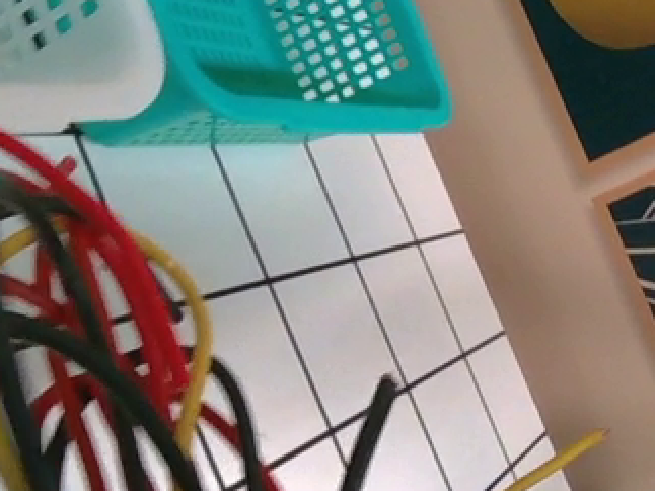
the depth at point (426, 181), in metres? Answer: 0.722 m
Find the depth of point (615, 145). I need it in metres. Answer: 0.731 m
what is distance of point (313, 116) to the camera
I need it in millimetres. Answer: 404 mm
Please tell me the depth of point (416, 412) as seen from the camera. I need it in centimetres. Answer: 56.4 cm
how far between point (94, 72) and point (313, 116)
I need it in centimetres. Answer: 11.7 cm
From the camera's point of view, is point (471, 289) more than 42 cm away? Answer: yes
